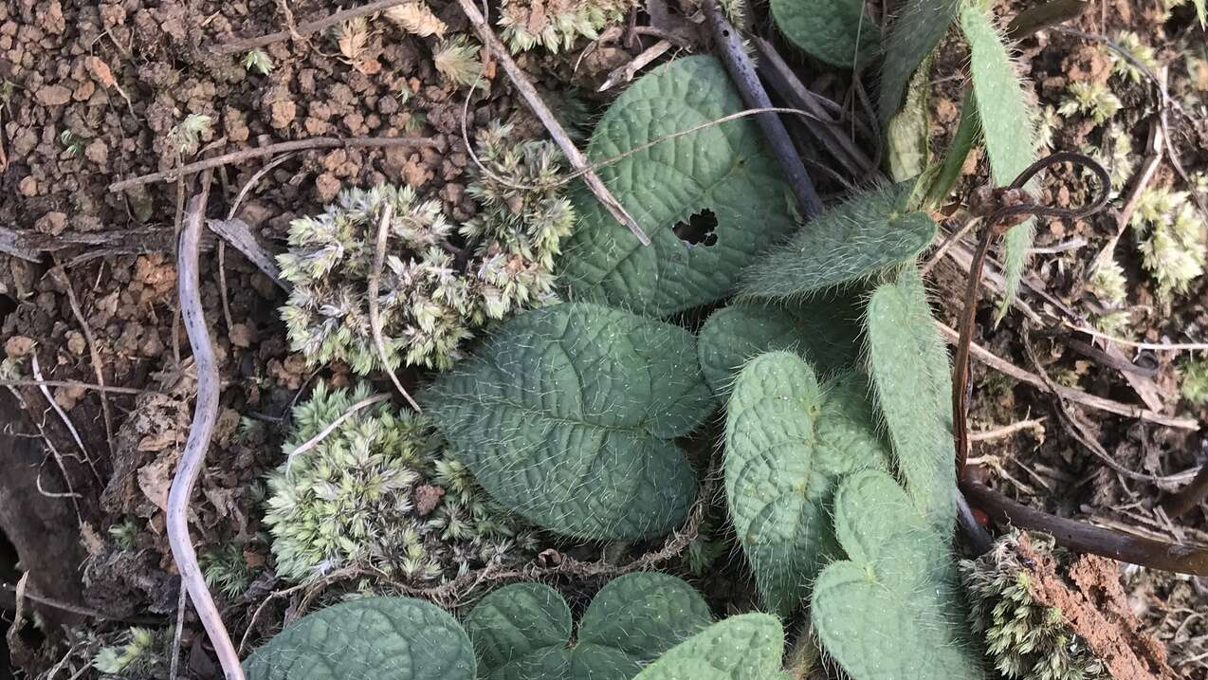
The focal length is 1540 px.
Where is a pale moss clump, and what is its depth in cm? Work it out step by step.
Position in the image: (375, 496)
Opposite edges: (284, 459), (505, 547)
Apparent size = √((505 - 284)² + (547 - 459)²) = 238 px
True size ≈ 4.0 cm
Depth = focal length · true size / apparent size = 1540 · 4.0 / 238 = 25.9 cm
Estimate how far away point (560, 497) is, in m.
0.257
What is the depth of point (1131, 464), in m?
0.290
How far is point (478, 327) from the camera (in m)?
0.268
